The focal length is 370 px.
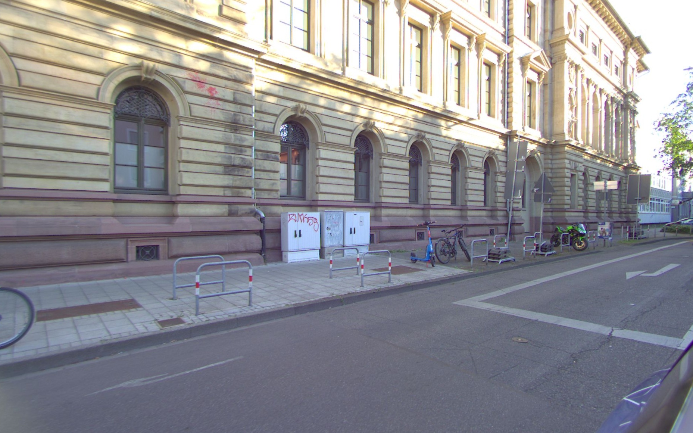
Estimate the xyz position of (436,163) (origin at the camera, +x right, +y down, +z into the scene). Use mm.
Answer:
(3844, -2193, 16021)

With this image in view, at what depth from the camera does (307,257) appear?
35.6 ft

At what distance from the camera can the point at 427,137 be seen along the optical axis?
1558 centimetres

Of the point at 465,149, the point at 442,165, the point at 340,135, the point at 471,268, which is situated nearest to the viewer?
the point at 471,268

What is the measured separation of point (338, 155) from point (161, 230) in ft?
20.0

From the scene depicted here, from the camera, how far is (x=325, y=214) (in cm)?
1125

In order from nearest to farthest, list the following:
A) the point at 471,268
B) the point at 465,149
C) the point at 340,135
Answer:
the point at 471,268 → the point at 340,135 → the point at 465,149

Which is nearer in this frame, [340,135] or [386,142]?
[340,135]

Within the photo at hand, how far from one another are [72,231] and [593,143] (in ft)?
101

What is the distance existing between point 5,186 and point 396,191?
11.2 metres

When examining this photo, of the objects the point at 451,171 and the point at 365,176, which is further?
the point at 451,171

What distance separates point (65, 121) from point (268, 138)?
189 inches

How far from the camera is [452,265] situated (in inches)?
406

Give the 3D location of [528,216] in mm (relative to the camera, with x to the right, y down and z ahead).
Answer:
(11131, -22, 22942)

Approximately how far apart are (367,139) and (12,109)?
1004 centimetres

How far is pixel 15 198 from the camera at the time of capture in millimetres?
6692

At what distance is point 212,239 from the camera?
9.03m

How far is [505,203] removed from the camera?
20.3m

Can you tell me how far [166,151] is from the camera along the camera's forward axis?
9.01 m

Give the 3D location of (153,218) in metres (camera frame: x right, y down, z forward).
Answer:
(-4.52, 0.03, 8.57)

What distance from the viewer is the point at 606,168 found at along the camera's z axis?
28812mm

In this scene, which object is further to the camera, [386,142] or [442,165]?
[442,165]

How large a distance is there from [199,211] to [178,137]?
1.77 m
